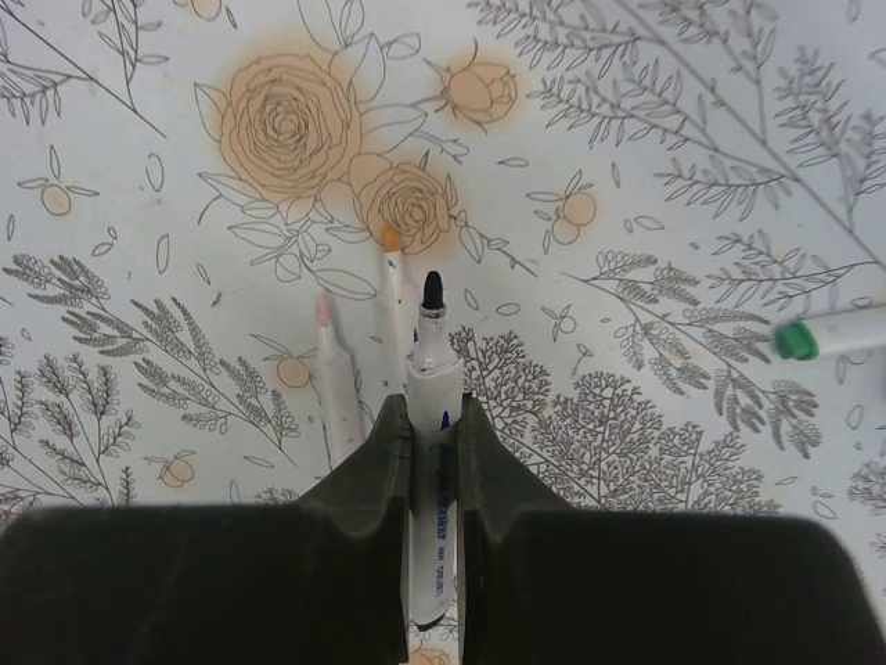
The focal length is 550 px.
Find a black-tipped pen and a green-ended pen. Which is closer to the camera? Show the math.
Black-tipped pen: at (432, 367), depth ≈ 11.9 cm
Green-ended pen: at (831, 334), depth ≈ 16.6 cm
Comparison: 11.9 < 16.6
Closer to the camera: black-tipped pen
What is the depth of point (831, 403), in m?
0.184
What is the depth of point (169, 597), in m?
0.031
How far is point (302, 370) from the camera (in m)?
0.183
